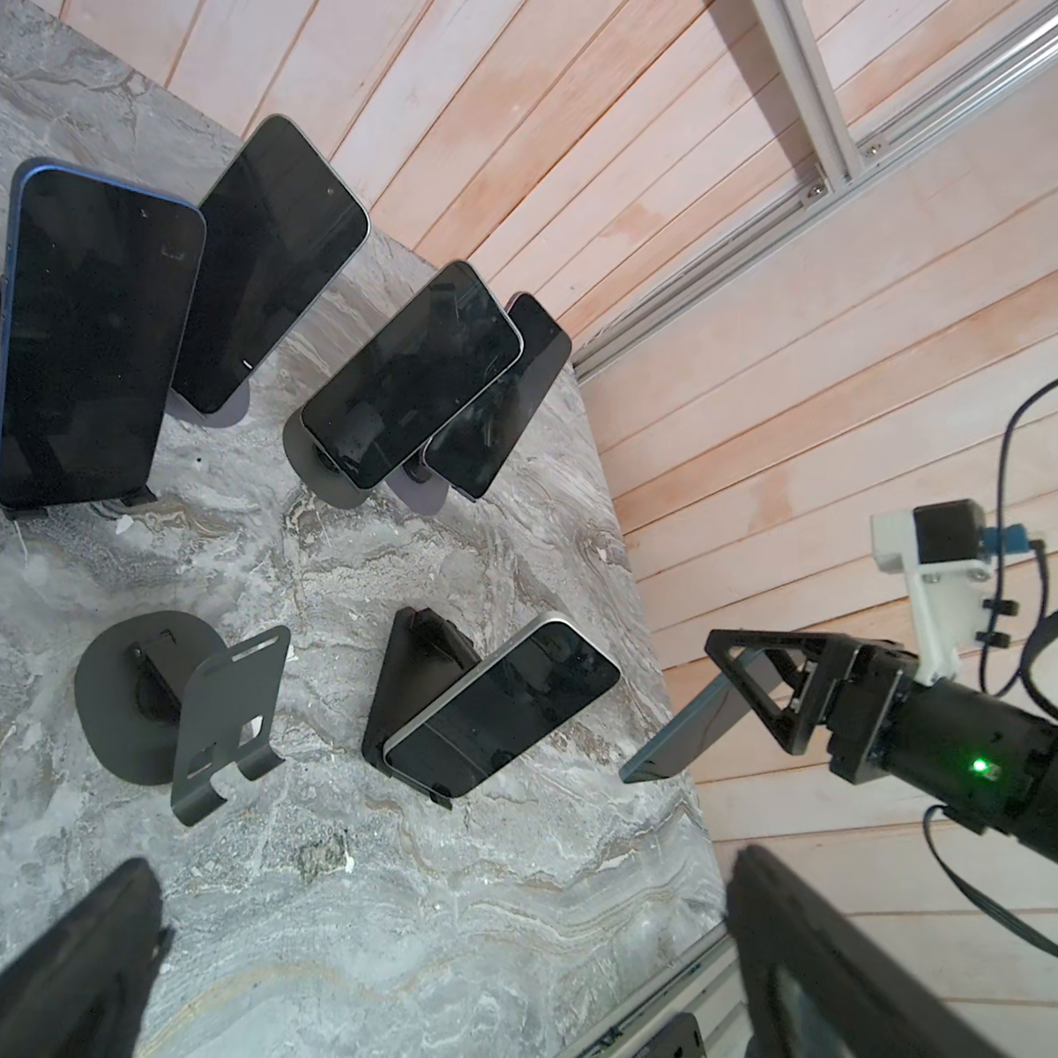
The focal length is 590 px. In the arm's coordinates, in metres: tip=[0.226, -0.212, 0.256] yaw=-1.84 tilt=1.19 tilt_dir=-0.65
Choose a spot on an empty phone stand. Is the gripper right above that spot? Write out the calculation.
Empty phone stand: at (200, 724)
Where the gripper would land: (32, 935)
Offset right in the image ≈ 0.029 m
Offset up in the image ≈ 0.074 m
Image right, in the arm's axes = (cos(yaw), sin(yaw)) = (cos(-1.84), sin(-1.84)) = (-0.266, -0.964)
Image up, in the arm's axes = (-sin(yaw), cos(yaw)) = (0.964, -0.266)
Move = offset right × image right + offset up × image up = 0.029 × (-0.266, -0.964) + 0.074 × (0.964, -0.266) = (0.064, -0.048) m
Target = tip + move = (0.226, -0.212) + (0.064, -0.048) = (0.290, -0.260) m
Length of the move = √(0.064² + (-0.048)²) = 0.080 m
Lined up (within 0.02 m)? 0.080 ≥ 0.02, so no
